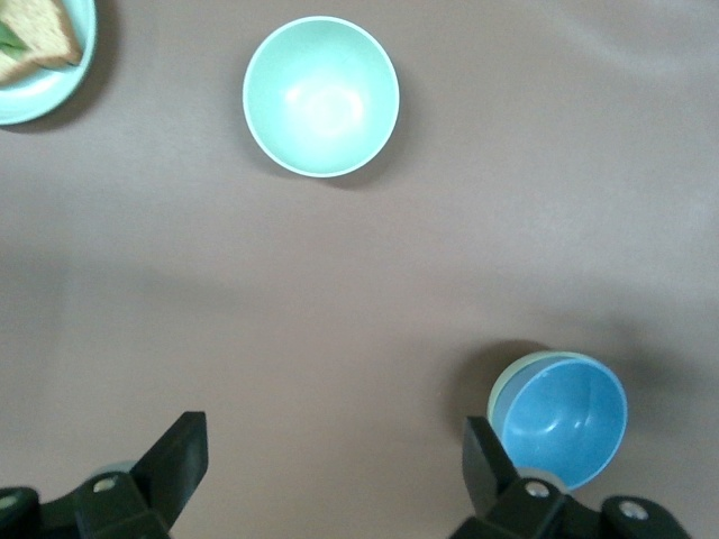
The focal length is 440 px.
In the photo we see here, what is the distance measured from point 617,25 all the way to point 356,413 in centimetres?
47.4

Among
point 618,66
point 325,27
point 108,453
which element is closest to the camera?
point 325,27

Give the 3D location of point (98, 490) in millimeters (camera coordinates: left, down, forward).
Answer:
(63, 51, 102)

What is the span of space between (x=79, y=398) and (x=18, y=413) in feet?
0.23

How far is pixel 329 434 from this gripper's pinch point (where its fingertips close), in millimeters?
330

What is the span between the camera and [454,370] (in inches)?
18.37

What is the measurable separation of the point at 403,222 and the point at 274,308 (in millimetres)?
160

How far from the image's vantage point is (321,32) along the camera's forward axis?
15.17 inches

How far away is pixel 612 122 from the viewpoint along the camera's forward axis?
0.44 metres

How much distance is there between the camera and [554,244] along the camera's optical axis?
451 mm

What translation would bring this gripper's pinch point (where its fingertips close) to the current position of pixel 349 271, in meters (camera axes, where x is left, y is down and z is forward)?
(0.003, -0.065, 0.287)

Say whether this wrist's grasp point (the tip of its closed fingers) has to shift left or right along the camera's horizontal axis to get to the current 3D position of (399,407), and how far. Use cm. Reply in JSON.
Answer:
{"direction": "right", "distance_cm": 5.0}

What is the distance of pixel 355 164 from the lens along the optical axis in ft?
1.29

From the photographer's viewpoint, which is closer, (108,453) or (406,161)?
(406,161)

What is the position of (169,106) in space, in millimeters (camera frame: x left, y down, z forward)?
(192, -166, 427)

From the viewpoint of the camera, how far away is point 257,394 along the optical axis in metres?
0.47

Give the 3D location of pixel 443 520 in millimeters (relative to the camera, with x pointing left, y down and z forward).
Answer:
(-91, 278, 488)

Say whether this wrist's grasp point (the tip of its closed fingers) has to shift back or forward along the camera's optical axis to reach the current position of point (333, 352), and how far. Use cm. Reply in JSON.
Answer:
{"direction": "forward", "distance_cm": 29.8}

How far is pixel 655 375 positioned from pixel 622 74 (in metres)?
0.32

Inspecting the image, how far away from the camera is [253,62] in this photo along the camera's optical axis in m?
0.38

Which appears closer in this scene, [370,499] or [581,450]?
[581,450]

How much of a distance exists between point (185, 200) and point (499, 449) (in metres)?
0.40

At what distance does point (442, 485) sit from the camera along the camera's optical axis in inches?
19.02

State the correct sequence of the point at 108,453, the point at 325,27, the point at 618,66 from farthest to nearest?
the point at 108,453
the point at 618,66
the point at 325,27

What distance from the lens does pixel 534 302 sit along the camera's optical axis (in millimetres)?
459

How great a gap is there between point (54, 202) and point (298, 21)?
30.1cm
